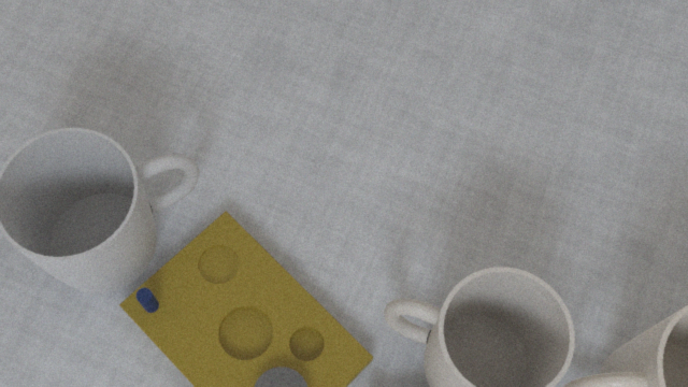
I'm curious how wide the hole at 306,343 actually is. 2.2 centimetres.
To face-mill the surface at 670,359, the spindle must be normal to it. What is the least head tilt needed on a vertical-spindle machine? 0°.
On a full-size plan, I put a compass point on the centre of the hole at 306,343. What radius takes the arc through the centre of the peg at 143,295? 10.4 centimetres.
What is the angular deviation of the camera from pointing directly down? 22°.
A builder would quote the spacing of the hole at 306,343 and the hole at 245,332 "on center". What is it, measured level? 4.0 centimetres.
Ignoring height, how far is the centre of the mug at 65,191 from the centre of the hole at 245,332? 12.1 centimetres.
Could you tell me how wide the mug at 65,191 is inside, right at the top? 8.0 centimetres.
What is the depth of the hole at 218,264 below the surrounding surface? 0.3 centimetres.
